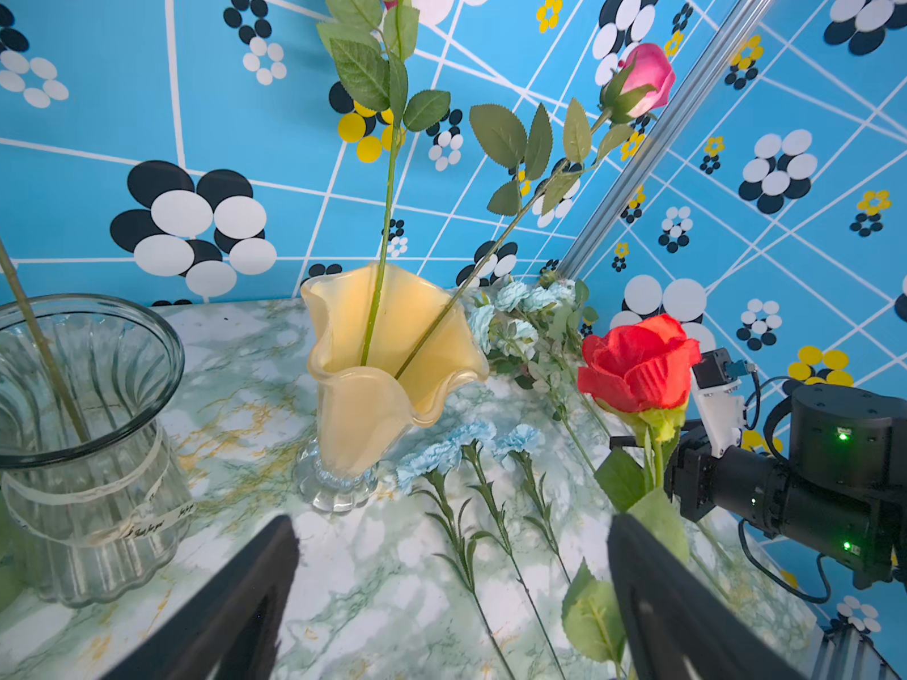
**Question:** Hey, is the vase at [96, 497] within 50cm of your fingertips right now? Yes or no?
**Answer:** yes

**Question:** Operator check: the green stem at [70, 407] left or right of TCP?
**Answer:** left

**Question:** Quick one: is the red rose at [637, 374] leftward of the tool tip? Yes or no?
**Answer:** no

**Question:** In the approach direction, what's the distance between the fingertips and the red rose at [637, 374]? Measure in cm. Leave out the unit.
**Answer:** 12.6

